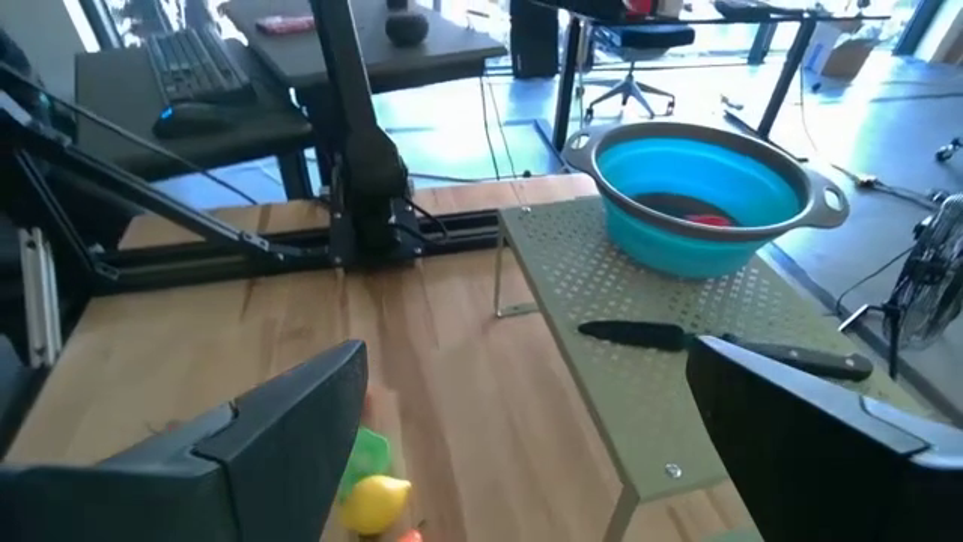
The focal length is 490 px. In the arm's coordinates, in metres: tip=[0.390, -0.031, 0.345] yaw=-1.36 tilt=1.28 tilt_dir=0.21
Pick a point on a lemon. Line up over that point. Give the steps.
Lemon: pixel (376, 499)
Going straight down, the gripper lands: below the picture
Error right in the picture ≈ -0.108 m
Error up in the picture ≈ 0.128 m
Picture right, in the arm's axes = (cos(yaw), sin(yaw)) = (cos(-1.36), sin(-1.36)) = (0.209, -0.978)
Picture up, in the arm's axes = (-sin(yaw), cos(yaw)) = (0.978, 0.209)
Move = error right · picture right + error up · picture up = -0.108 · (0.209, -0.978) + 0.128 · (0.978, 0.209) = (0.103, 0.132) m
New position = tip + move = (0.390, -0.031) + (0.103, 0.132) = (0.493, 0.101) m
Length of the move = √(0.103² + 0.132²) = 0.167 m
Lined up before the move (within 0.02 m)? 0.167 ≥ 0.02, so no
